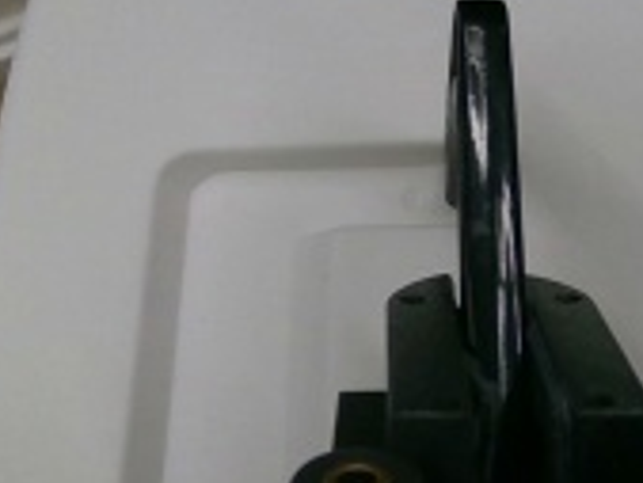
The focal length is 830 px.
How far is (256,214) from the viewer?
168 mm

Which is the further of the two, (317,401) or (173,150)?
(173,150)

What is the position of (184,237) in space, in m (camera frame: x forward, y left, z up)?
(0.168, 0.026, 0.001)

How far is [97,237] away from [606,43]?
0.109 meters

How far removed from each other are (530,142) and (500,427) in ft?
0.292

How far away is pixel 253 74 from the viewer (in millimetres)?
175

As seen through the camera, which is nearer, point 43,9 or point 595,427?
point 595,427

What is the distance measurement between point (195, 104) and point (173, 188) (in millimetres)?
18

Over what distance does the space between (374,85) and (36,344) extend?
81 mm

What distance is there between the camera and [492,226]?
0.090 m

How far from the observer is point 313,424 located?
0.143 metres

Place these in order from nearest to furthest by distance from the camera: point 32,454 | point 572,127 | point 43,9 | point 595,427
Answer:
point 595,427 < point 32,454 < point 572,127 < point 43,9

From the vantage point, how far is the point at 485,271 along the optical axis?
0.090 meters

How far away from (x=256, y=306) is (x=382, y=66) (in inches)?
2.19

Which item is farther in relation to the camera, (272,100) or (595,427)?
(272,100)

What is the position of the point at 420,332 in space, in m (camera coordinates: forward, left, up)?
(0.092, -0.011, -0.010)

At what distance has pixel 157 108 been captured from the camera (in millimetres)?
174

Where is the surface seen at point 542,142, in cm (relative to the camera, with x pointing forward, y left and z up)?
(16.1, -4.4, 2.0)

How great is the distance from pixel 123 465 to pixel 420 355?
2.66 inches

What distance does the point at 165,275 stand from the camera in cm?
16.1

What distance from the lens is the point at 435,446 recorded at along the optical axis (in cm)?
7.4

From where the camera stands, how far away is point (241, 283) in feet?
0.536

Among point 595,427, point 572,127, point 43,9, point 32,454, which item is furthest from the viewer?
point 43,9
